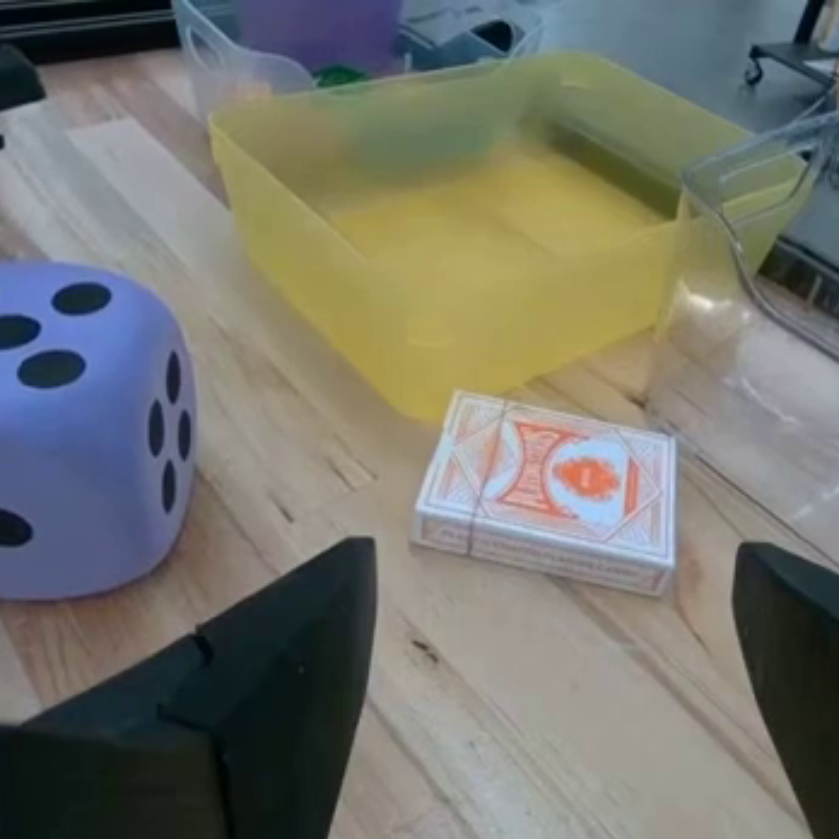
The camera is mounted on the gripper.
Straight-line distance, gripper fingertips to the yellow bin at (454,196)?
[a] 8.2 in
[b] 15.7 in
[b] 15.7 in
